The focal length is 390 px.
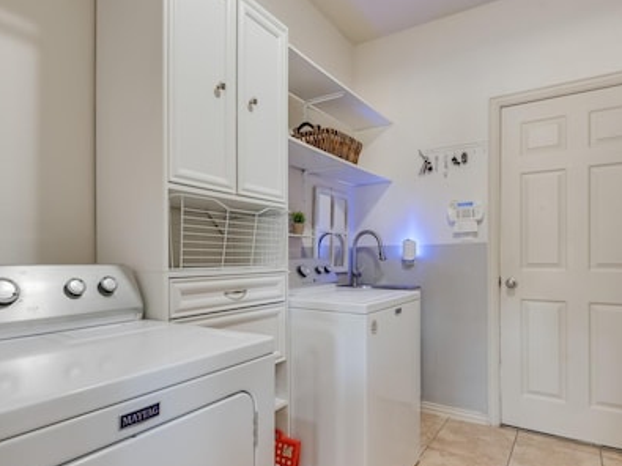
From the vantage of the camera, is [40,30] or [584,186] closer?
[40,30]

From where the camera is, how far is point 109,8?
1.43 meters

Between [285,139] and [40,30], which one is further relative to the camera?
[285,139]

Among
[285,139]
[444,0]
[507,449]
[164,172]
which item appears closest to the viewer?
[164,172]

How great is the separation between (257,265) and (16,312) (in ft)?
3.06

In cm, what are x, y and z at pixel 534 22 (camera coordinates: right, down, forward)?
(138, -129, 242)

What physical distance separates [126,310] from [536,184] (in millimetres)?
2348

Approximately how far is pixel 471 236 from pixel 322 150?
45.5 inches

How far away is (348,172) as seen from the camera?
2516 millimetres

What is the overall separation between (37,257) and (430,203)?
87.9 inches

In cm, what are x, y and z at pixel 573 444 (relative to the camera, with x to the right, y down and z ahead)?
(151, 122, 217)

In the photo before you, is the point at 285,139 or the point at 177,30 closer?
the point at 177,30

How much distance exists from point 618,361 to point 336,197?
1.91 m

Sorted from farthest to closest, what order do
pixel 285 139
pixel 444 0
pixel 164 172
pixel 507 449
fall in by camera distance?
pixel 444 0 → pixel 507 449 → pixel 285 139 → pixel 164 172

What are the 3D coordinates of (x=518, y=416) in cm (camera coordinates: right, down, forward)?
(130, 115, 236)

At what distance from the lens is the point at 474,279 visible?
2.49 meters

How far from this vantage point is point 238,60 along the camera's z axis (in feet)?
4.97

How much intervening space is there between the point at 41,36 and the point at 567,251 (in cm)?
272

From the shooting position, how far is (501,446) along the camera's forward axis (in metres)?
2.15

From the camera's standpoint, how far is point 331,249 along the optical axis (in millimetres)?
2660

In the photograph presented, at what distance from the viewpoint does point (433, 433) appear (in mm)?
2308

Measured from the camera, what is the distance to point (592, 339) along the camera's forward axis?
219 cm

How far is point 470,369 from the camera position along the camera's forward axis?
8.16 feet
